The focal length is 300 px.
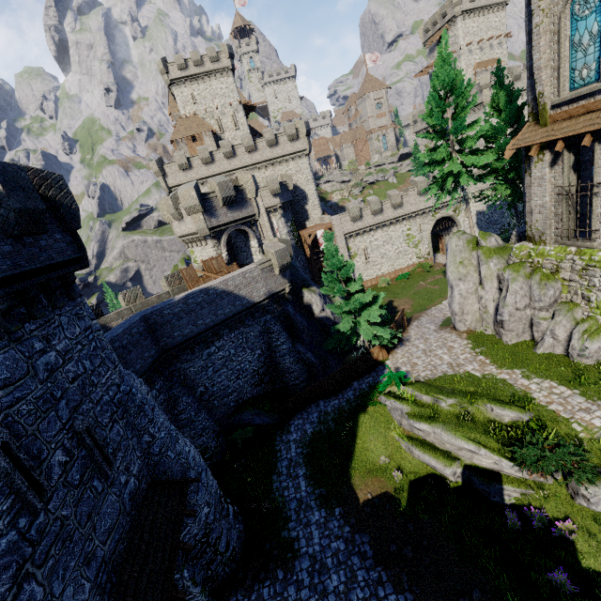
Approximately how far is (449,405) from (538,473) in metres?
4.12

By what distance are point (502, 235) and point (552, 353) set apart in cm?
3462

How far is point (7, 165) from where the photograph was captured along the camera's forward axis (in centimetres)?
763

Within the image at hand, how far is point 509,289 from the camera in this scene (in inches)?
705

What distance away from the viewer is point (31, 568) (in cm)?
595

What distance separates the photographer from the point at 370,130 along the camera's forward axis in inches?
3039

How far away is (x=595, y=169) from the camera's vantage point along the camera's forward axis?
1398 centimetres

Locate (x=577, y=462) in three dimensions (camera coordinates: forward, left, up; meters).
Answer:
(11.65, -10.76, -6.28)

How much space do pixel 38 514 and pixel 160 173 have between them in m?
40.5

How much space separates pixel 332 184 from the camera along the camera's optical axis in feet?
248

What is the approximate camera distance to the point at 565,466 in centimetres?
1080

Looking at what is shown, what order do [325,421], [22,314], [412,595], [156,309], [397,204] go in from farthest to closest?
[397,204] > [325,421] > [156,309] > [412,595] > [22,314]

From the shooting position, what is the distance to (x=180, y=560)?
36.6 ft

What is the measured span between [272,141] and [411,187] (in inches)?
777

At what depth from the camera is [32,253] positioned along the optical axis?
8250 millimetres

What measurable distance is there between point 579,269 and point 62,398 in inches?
896

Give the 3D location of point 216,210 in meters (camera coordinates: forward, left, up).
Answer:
(23.97, 6.70, 7.15)

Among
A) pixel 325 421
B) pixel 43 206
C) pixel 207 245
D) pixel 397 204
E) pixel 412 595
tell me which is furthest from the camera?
pixel 397 204

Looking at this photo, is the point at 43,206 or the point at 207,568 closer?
the point at 43,206

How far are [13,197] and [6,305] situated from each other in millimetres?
2728

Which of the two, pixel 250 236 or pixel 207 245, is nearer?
pixel 207 245

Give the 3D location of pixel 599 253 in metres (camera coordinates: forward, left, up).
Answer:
(14.80, -14.74, 2.34)

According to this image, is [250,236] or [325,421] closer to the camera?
[325,421]
